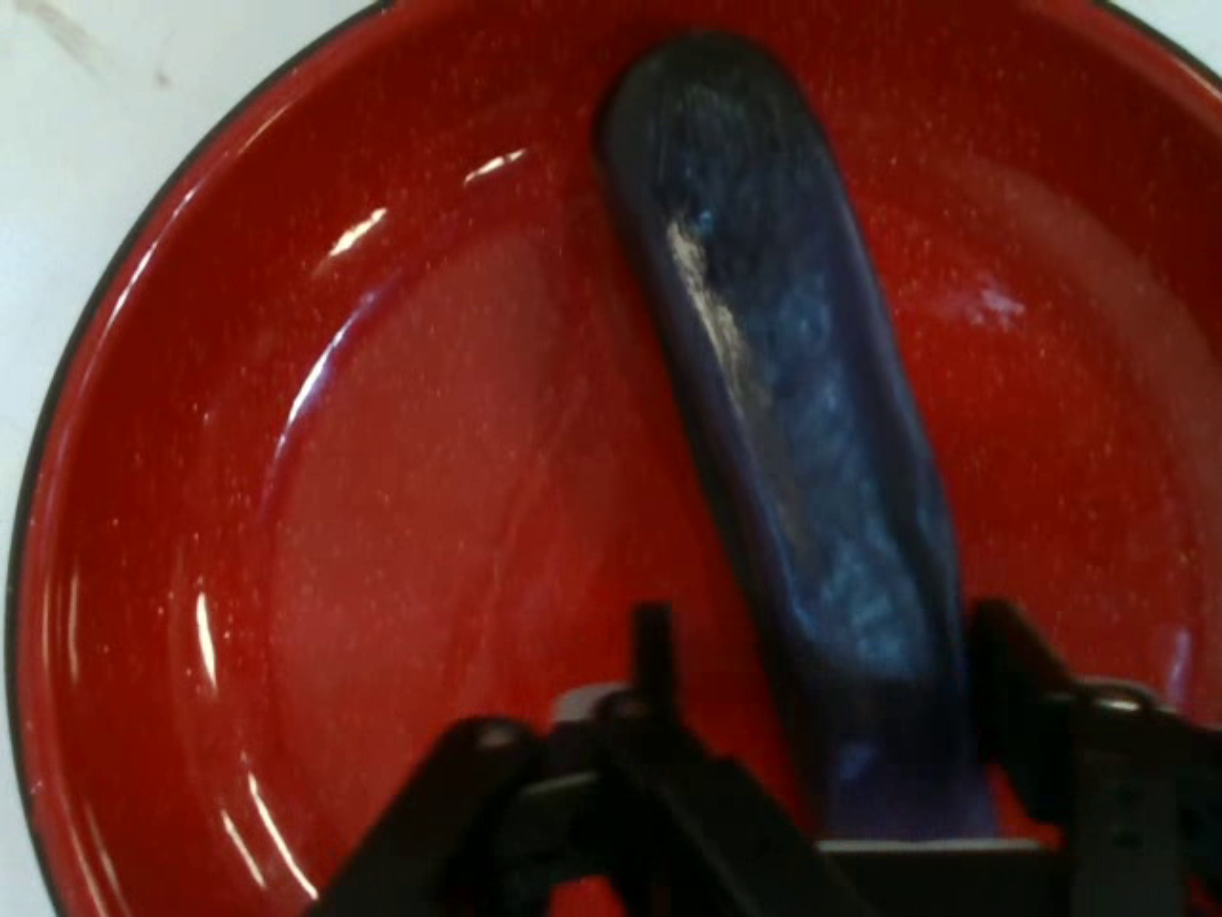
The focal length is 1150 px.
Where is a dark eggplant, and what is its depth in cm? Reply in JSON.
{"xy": [802, 442], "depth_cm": 19.6}
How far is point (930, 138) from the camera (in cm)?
23.4
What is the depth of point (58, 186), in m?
0.255
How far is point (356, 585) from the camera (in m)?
0.230
